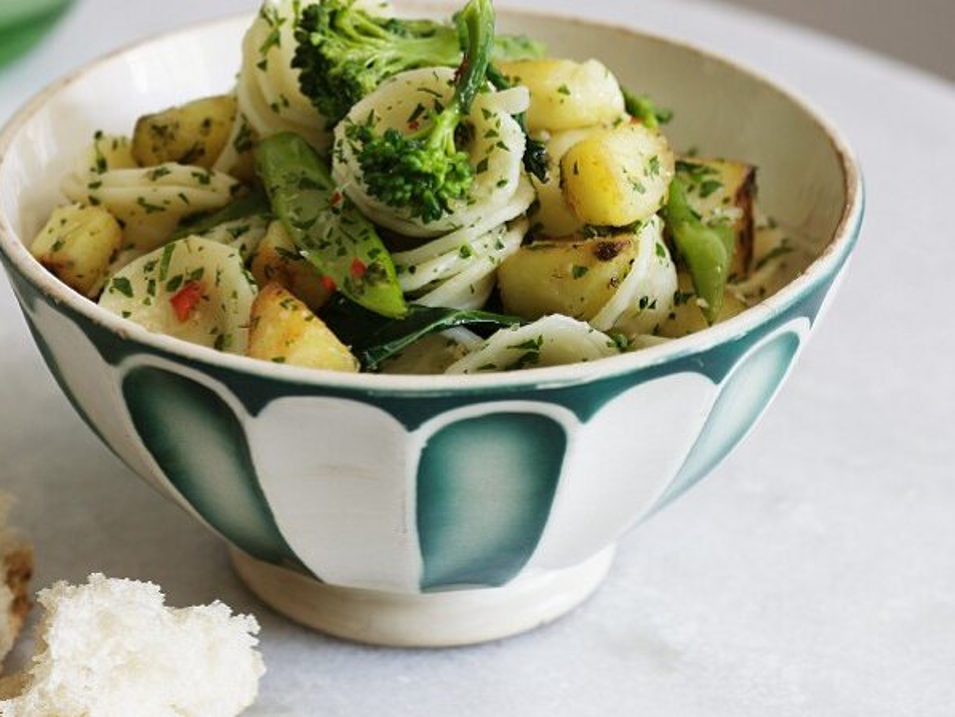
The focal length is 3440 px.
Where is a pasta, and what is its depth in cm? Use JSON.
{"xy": [411, 205], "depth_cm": 55.3}
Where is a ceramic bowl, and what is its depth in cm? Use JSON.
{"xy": [424, 442], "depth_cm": 53.8}
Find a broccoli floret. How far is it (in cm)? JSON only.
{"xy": [373, 50], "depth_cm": 59.7}
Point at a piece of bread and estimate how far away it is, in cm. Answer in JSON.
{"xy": [112, 704], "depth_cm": 54.1}
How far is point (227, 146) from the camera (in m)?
0.623
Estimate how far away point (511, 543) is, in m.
0.558
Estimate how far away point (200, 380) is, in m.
0.541
